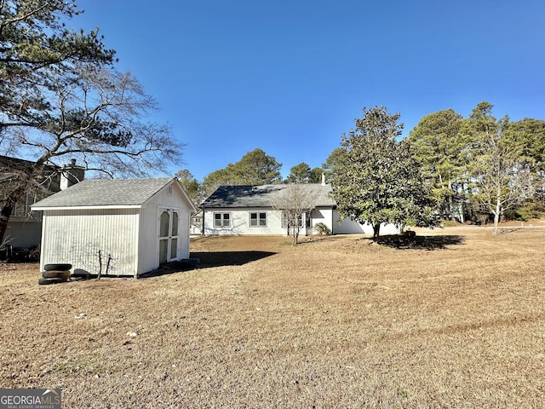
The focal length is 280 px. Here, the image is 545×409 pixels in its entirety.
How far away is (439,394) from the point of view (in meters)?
2.89

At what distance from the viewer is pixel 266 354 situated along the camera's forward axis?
3857 millimetres

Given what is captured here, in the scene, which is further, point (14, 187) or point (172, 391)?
point (14, 187)

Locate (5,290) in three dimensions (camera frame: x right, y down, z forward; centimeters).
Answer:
(-740, 237, 776)

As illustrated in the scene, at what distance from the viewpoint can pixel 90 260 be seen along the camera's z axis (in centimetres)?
930

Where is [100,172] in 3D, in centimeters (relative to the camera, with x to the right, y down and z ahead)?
(-957, -177, 1553)

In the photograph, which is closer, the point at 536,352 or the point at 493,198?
the point at 536,352

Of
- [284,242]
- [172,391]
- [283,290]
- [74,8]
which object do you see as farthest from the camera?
[284,242]

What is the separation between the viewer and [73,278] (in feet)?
30.7

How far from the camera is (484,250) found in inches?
496

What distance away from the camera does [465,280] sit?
7.81 metres

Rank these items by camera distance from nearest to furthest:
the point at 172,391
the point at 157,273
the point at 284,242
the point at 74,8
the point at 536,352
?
the point at 172,391 < the point at 536,352 < the point at 157,273 < the point at 74,8 < the point at 284,242

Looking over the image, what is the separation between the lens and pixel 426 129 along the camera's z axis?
111 ft

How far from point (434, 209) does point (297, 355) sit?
13.2m

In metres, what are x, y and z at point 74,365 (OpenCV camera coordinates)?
(-2.56, 2.08, 3.62)

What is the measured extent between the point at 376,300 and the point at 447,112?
120 ft

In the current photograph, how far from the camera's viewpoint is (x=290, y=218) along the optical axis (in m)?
19.7

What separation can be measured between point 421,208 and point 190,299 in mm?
12005

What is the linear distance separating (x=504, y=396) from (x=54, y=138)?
56.5 feet

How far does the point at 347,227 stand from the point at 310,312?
19.1 metres

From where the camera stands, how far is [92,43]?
12406mm

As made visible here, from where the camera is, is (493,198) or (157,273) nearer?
(157,273)

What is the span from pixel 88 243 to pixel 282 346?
27.0ft
